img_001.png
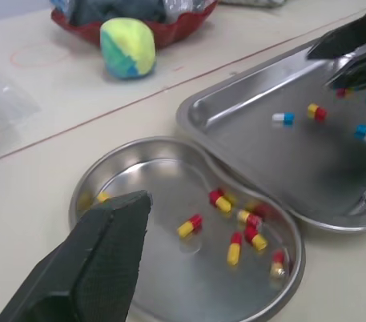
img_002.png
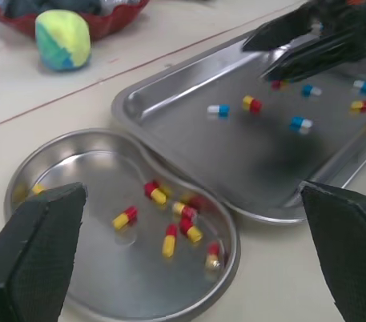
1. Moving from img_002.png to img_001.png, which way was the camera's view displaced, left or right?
Left
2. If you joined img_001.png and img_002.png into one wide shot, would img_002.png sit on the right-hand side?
Yes
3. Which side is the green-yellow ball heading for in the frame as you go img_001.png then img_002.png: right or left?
Left
